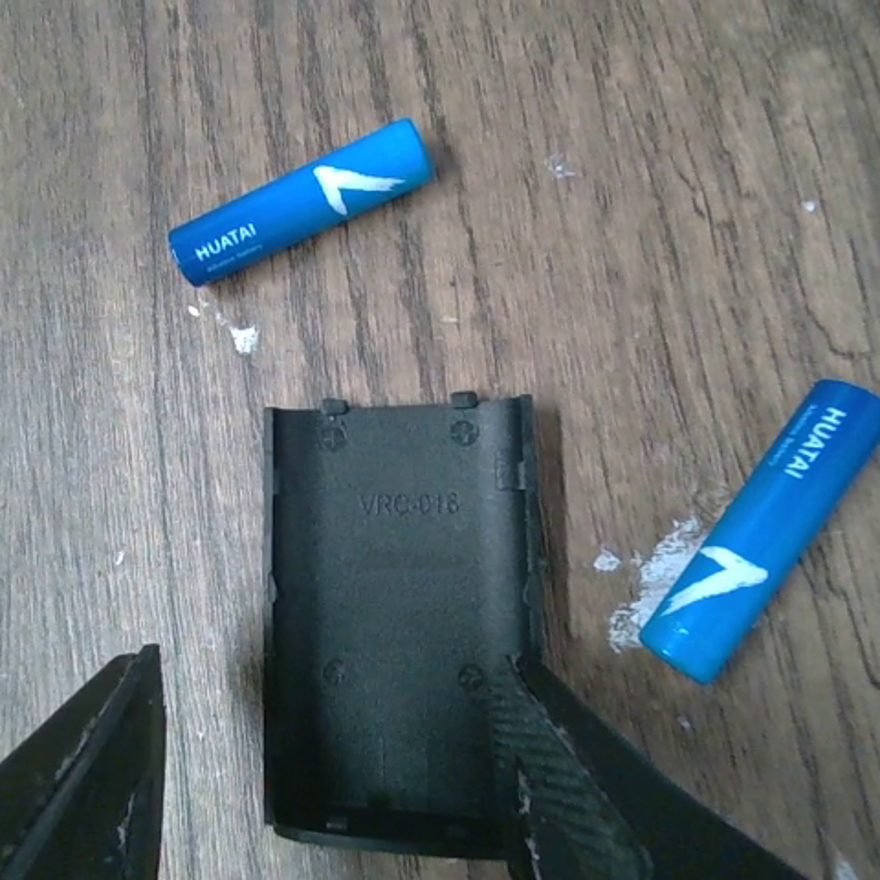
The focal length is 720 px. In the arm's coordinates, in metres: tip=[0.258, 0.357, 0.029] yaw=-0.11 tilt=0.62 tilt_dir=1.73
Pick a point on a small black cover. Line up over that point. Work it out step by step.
Small black cover: pixel (395, 624)
Going straight down, the gripper lands at: (369, 684)
Offset right in the image ≈ 0.004 m
Offset up in the image ≈ 0.009 m
Image right, in the arm's axes = (cos(yaw), sin(yaw)) = (cos(-0.11), sin(-0.11)) = (0.994, -0.110)
Image up, in the arm's axes = (-sin(yaw), cos(yaw)) = (0.110, 0.994)
Move = offset right × image right + offset up × image up = 0.004 × (0.994, -0.110) + 0.009 × (0.110, 0.994) = (0.005, 0.009) m
Target = tip + move = (0.258, 0.357) + (0.005, 0.009) = (0.263, 0.366) m
Length of the move = √(0.005² + 0.009²) = 0.010 m
Already lined up (within 0.02 m)? 0.010 < 0.02, so yes
